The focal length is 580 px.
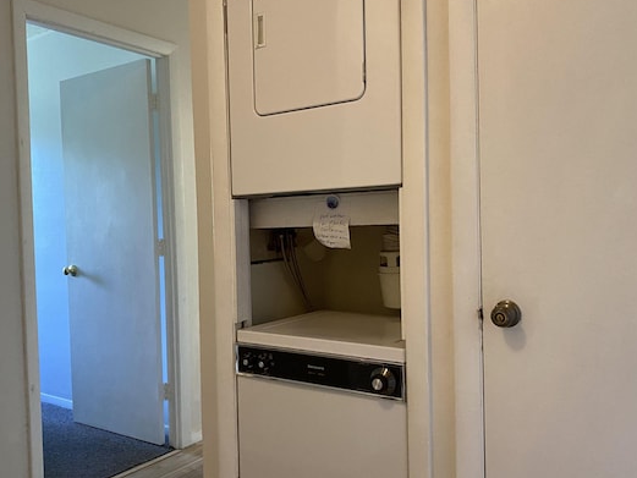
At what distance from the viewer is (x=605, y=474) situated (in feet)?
3.82

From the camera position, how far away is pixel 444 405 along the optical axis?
1.34 meters

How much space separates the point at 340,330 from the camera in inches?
65.3

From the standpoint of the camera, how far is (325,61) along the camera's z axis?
146 cm

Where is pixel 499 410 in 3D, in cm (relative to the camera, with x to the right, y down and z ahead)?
(39, 37, 127)

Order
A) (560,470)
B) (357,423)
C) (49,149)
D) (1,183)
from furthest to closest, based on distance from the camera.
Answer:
(49,149) > (1,183) > (357,423) > (560,470)

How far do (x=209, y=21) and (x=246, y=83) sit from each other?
0.25 m

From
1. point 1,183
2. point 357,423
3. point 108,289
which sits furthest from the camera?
point 108,289

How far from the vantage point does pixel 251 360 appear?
1.66 metres

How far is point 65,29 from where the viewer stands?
2754 millimetres

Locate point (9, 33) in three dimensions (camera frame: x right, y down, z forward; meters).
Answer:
(-1.37, -0.91, 2.50)

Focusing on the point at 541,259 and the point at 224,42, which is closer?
the point at 541,259

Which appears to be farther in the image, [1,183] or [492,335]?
[1,183]

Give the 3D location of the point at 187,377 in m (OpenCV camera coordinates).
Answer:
(-0.75, 0.79, 3.29)

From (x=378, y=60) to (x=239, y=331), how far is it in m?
0.85

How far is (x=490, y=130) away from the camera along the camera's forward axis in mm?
1260

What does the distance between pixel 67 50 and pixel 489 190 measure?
3.49 meters

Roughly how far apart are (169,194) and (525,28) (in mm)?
2364

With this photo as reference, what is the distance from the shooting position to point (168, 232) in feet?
10.5

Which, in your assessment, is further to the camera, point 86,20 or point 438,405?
point 86,20

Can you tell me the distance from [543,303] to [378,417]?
48cm

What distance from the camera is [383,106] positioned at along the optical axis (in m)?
1.38

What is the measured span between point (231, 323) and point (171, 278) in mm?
1603
